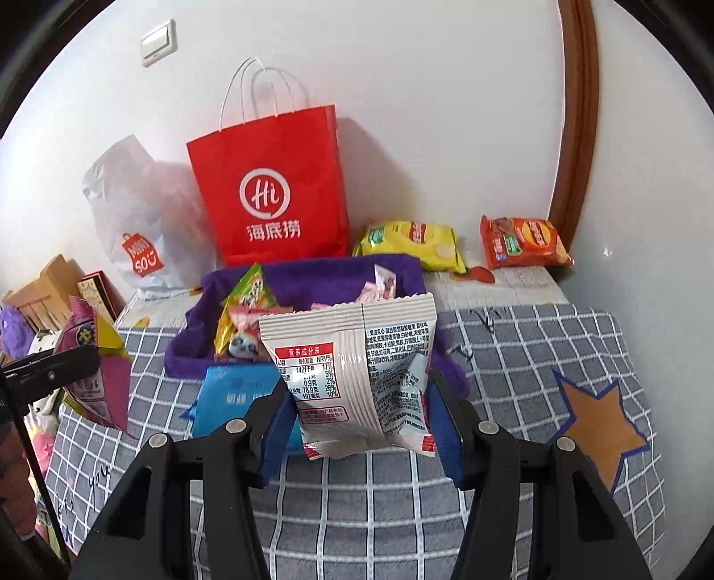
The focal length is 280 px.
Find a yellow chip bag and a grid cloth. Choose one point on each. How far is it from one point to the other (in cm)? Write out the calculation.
Yellow chip bag: at (429, 242), depth ≈ 45.7 cm
Grid cloth: at (375, 514), depth ≈ 19.4 cm
Difference in the image plane ≈ 31.2 cm
Depth difference = 45.7 - 19.4 = 26.3 cm
Distance = √(difference in the image plane² + depth difference²) = √(31.2² + 26.3²) = 40.8 cm
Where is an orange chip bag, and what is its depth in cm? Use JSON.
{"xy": [512, 240], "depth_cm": 44.9}
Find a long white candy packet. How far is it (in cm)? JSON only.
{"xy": [353, 365], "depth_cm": 9.4}
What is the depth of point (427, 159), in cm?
44.5
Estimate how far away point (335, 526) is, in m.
0.184
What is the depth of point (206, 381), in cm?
24.8
